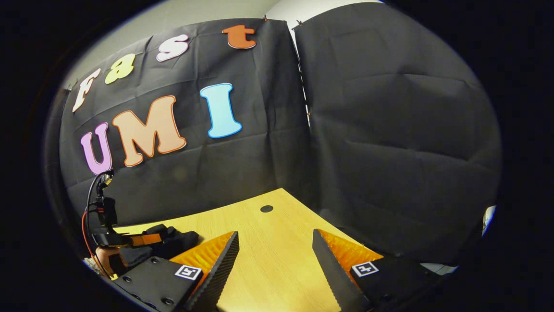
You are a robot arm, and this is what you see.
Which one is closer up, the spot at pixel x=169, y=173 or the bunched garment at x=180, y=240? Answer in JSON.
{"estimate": "bunched garment at x=180, y=240"}

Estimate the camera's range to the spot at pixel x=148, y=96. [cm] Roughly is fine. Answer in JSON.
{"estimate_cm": 53}

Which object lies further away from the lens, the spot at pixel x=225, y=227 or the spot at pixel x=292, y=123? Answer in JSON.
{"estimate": "spot at pixel x=292, y=123"}

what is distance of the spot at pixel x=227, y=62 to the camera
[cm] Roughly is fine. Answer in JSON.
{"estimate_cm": 67}

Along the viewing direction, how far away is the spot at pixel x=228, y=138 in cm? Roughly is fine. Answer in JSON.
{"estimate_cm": 72}

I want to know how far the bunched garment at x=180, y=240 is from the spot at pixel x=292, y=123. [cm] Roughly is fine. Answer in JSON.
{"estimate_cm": 80}

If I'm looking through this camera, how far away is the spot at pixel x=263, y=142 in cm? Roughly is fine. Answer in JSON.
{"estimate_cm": 78}

